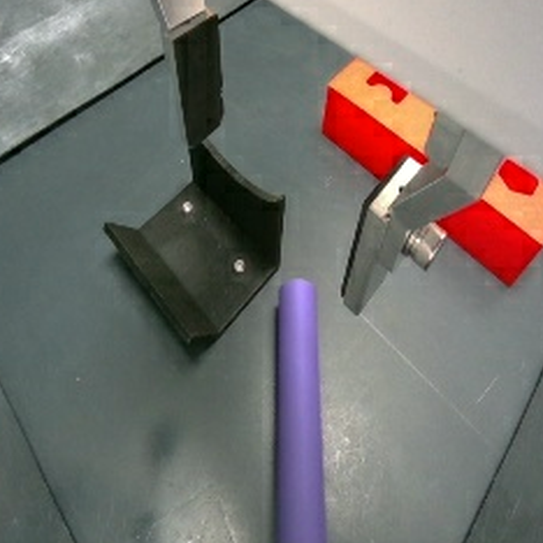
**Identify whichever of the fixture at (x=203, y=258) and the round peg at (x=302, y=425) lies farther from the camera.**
fixture

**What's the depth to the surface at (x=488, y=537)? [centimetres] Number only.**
24.5

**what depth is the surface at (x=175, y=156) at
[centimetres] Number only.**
40.3

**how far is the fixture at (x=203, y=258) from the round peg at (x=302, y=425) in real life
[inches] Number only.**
5.9

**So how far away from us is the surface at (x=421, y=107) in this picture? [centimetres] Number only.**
37.8

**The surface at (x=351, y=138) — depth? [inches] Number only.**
15.8

